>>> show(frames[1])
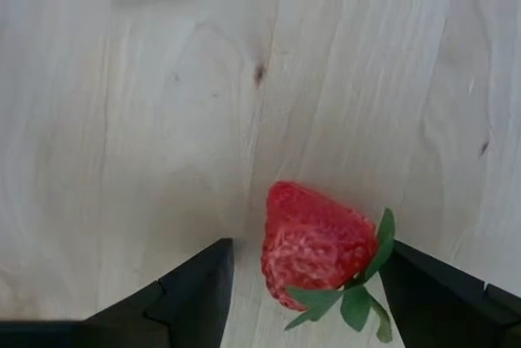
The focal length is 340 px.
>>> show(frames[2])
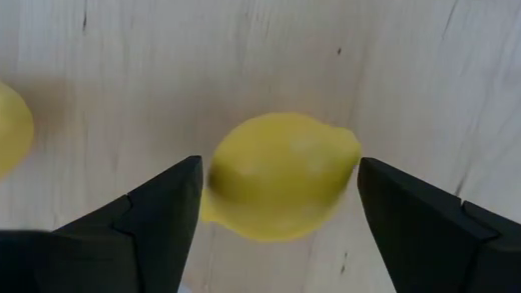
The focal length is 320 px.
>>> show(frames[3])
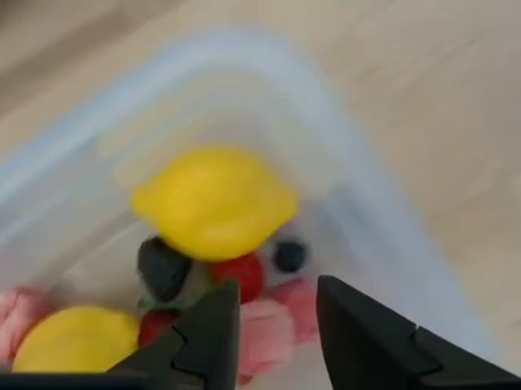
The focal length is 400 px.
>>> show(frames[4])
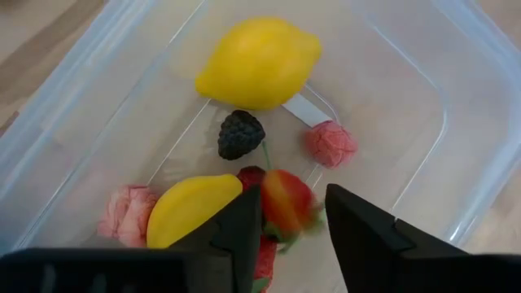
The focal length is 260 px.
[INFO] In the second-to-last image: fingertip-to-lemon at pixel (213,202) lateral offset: 1.7 centimetres left
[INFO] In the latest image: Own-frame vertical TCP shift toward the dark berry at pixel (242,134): up
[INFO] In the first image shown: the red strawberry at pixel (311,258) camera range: 8.3 centimetres
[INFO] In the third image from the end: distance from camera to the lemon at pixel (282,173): 10.3 centimetres
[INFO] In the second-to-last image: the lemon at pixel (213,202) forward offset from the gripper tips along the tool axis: 4.0 centimetres
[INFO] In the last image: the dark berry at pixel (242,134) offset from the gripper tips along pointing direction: 3.5 centimetres
